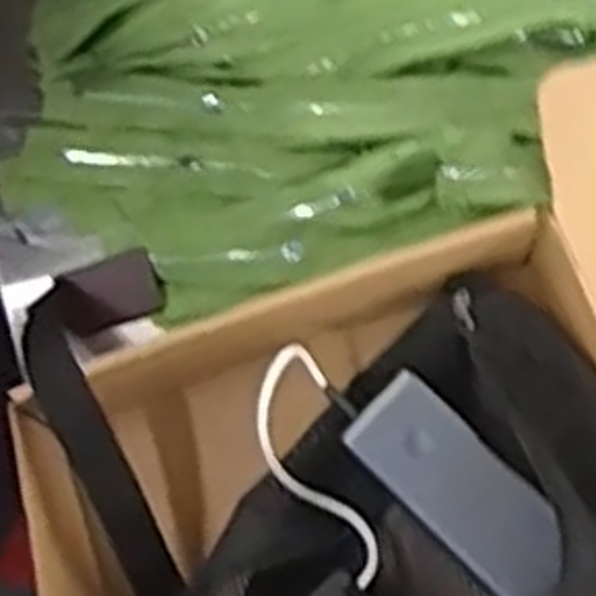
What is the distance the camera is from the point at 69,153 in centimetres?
69.0

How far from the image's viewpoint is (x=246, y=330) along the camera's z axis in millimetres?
589

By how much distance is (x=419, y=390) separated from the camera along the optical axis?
580 millimetres

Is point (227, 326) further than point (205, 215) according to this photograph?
No

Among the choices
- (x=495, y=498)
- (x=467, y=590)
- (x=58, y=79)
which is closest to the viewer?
(x=495, y=498)

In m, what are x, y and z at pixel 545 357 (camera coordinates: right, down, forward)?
(0.124, 0.030, 0.606)

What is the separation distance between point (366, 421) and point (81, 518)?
0.516 feet

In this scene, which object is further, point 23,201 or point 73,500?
point 23,201

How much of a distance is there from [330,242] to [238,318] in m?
0.094

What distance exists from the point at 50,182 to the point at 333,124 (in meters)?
0.159

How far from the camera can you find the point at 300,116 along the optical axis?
0.669 metres

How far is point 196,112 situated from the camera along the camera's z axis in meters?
0.674

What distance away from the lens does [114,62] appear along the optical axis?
0.659 metres

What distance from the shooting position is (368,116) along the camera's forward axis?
0.665m

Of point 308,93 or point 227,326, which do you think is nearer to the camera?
point 227,326

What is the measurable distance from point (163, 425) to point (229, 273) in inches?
3.43

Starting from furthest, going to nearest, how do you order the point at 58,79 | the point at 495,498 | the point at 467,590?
the point at 58,79 > the point at 467,590 > the point at 495,498

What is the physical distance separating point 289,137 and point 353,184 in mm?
49

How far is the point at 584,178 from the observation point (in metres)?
0.603

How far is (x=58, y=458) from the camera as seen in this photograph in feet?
2.034

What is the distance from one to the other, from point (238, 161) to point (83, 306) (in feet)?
0.370

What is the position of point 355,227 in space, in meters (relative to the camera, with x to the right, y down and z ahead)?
(0.031, -0.037, 0.650)

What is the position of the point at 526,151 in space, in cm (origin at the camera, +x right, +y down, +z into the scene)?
(11.8, -7.6, 62.8)
